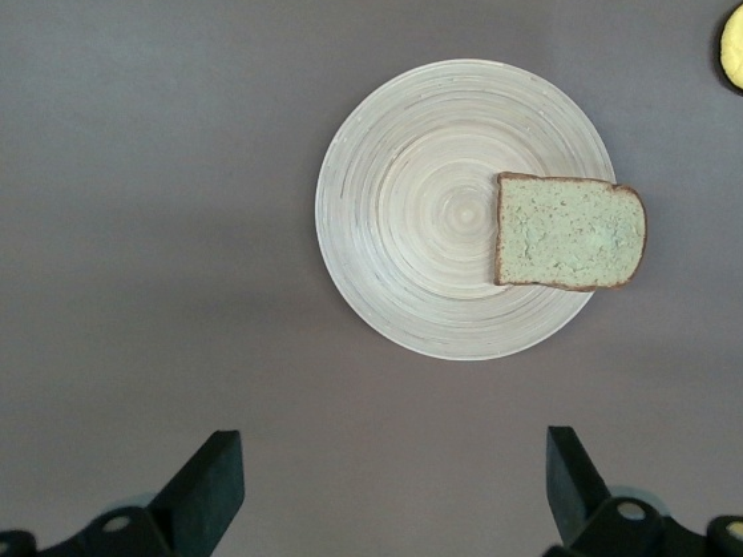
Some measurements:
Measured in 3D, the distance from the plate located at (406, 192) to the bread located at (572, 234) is 17.3 centimeters.
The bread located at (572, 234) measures 13.8 centimeters across.
